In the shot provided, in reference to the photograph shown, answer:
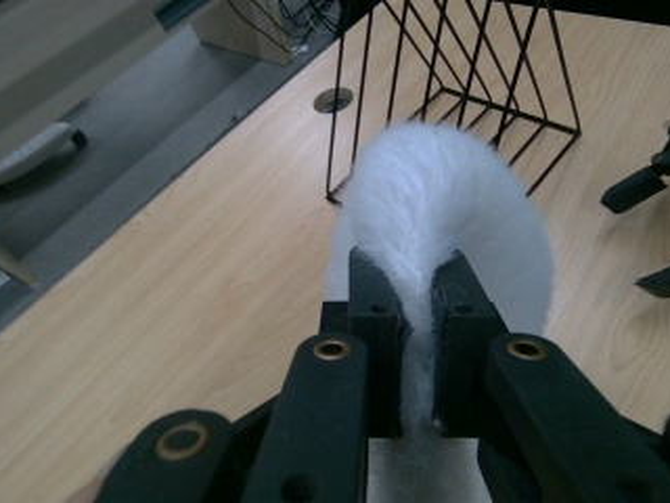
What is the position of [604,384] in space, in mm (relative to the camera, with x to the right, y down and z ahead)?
(176, 87, 287)

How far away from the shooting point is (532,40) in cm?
51.3

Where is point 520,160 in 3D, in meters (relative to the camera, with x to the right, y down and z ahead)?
(0.172, -0.084, 0.413)

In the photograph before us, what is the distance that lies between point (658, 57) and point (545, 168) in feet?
0.63

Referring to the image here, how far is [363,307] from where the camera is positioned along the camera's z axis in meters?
0.08

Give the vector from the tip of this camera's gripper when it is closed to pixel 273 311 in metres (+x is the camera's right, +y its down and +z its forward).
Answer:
(-0.067, 0.043, 0.275)

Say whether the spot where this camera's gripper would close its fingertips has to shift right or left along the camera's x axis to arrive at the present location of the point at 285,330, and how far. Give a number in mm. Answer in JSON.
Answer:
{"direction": "left", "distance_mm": 55}

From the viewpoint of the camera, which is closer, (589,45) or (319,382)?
(319,382)

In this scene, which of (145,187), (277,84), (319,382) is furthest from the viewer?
(277,84)

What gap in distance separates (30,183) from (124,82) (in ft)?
1.89

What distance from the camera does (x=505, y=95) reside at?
472mm

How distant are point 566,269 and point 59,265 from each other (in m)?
1.46

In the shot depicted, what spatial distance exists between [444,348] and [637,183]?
31.5 cm

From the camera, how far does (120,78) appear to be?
6.513 ft

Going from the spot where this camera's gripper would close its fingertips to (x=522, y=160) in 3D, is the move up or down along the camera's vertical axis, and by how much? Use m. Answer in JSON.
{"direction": "up", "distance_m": 0.092}

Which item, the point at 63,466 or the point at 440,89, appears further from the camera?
the point at 440,89

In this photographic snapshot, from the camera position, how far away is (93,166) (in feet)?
5.41

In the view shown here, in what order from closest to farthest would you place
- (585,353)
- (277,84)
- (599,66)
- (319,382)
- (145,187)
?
(319,382), (585,353), (599,66), (145,187), (277,84)

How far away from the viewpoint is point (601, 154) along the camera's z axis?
394 millimetres

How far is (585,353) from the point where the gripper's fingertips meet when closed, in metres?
0.25

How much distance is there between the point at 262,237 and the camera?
0.44 metres

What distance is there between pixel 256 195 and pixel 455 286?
1.343ft

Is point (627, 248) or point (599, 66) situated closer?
point (627, 248)

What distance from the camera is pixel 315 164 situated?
0.48 m

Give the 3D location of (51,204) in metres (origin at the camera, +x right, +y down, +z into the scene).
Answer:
(-0.964, -0.160, 1.586)

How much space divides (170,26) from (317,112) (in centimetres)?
109.0

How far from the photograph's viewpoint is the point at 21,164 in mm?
1626
